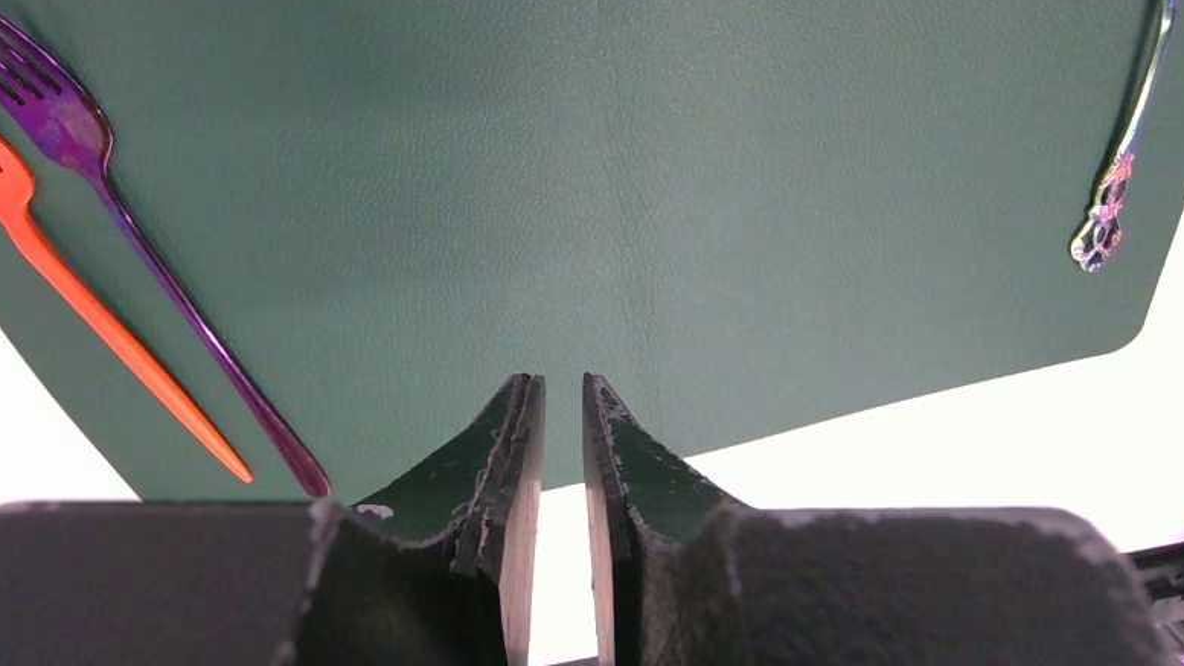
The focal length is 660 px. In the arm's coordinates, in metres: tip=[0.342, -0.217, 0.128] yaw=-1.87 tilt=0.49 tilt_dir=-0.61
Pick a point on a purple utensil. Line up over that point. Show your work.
Purple utensil: at (19, 72)
Spot straight below the gripper: (533, 288)
Error right in the picture ≈ -0.119 m
Error up in the picture ≈ 0.067 m
Picture right, in the arm's axes = (cos(yaw), sin(yaw)) = (cos(-1.87), sin(-1.87)) = (-0.295, -0.956)
Picture up, in the arm's axes = (-sin(yaw), cos(yaw)) = (0.956, -0.295)
Move = error right · picture right + error up · picture up = -0.119 · (-0.295, -0.956) + 0.067 · (0.956, -0.295) = (0.099, 0.094) m
Target = tip + move = (0.342, -0.217) + (0.099, 0.094) = (0.441, -0.123) m
Length of the move = √(0.099² + 0.094²) = 0.137 m
Lined up already (within 0.02 m)? 0.137 ≥ 0.02, so no
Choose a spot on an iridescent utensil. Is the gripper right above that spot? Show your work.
Iridescent utensil: at (1099, 230)
Spot straight below the gripper: (533, 288)
Error right in the picture ≈ 0.197 m
Error up in the picture ≈ 0.009 m
Picture right, in the arm's axes = (cos(yaw), sin(yaw)) = (cos(-1.87), sin(-1.87)) = (-0.295, -0.956)
Picture up, in the arm's axes = (-sin(yaw), cos(yaw)) = (0.956, -0.295)
Move = error right · picture right + error up · picture up = 0.197 · (-0.295, -0.956) + 0.009 · (0.956, -0.295) = (-0.050, -0.191) m
Target = tip + move = (0.342, -0.217) + (-0.050, -0.191) = (0.292, -0.408) m
Length of the move = √((-0.050)² + (-0.191)²) = 0.197 m
Lined up (within 0.02 m)? 0.197 ≥ 0.02, so no
